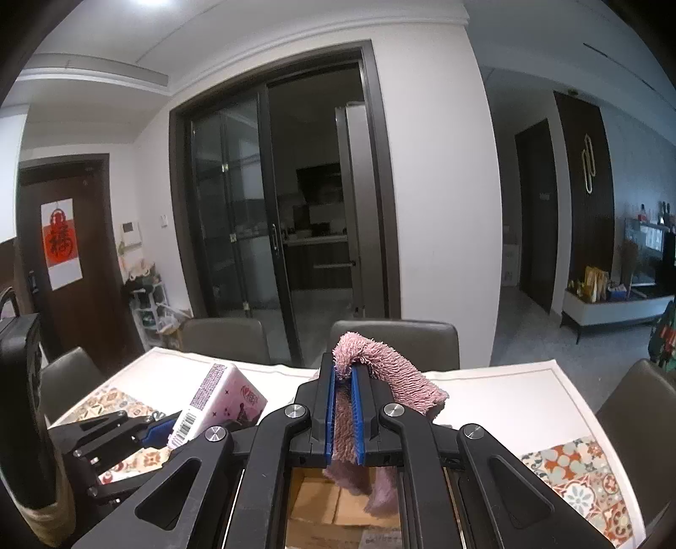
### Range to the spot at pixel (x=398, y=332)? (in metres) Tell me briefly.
Somewhere near 0.68 m.

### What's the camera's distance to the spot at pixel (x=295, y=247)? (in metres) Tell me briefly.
Estimated at 3.48 m.

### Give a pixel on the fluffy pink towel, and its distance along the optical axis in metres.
(x=380, y=371), 0.12 m

